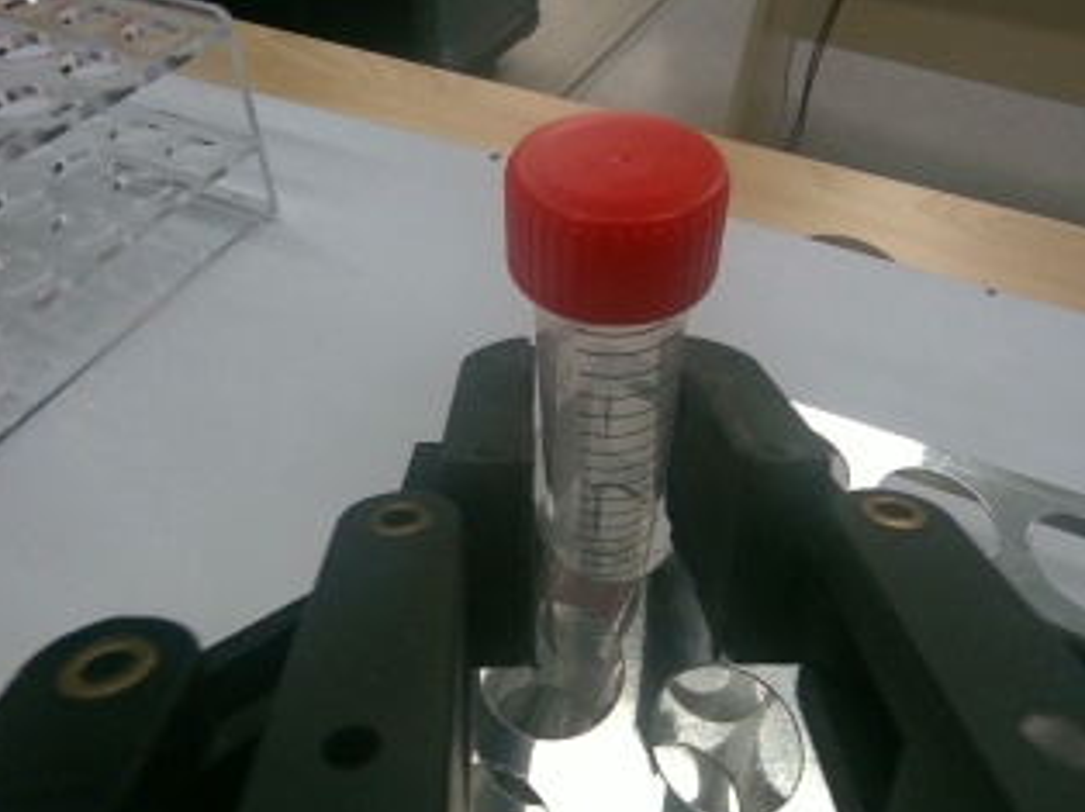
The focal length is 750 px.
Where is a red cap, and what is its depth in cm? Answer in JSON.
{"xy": [616, 177], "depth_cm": 6.1}
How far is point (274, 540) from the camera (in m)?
0.192
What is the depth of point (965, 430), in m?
0.229
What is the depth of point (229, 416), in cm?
21.8
